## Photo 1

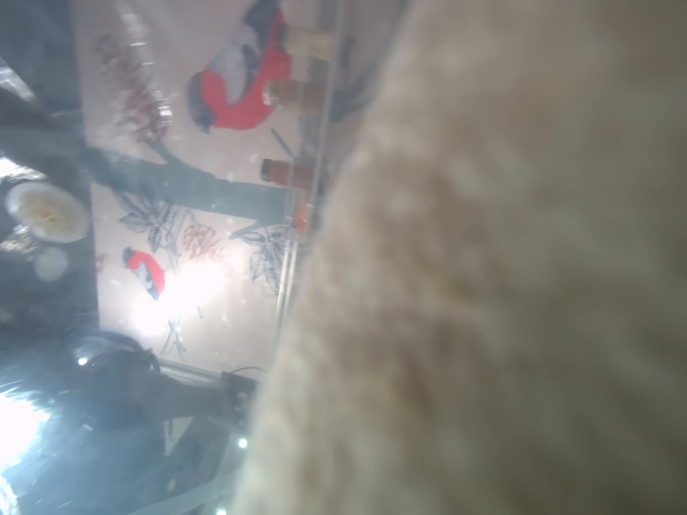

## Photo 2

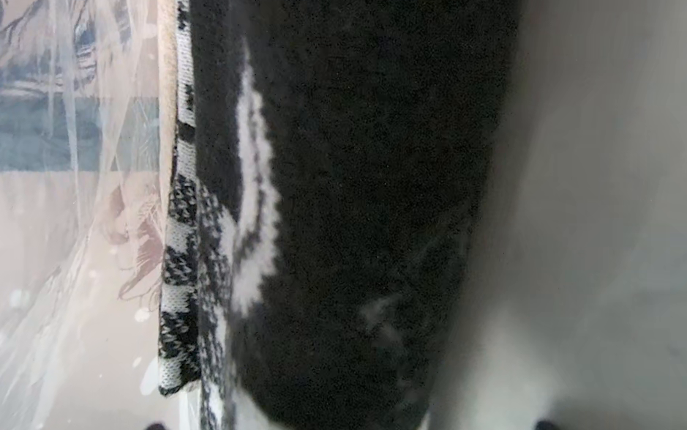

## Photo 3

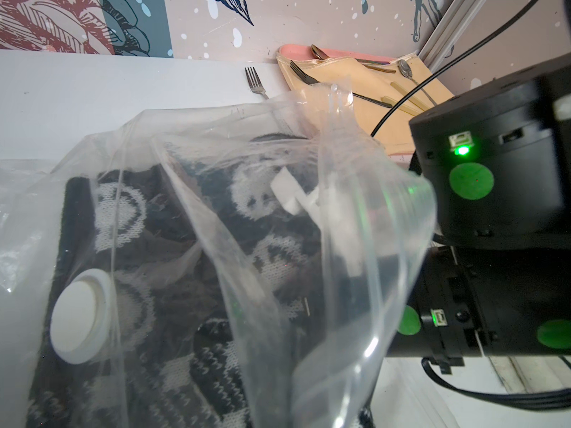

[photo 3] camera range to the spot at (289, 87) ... 16.6 in.
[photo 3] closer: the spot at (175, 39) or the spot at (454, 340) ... The spot at (454, 340).
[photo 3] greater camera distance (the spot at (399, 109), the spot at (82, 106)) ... The spot at (399, 109).
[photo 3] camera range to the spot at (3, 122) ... 10.8 in.
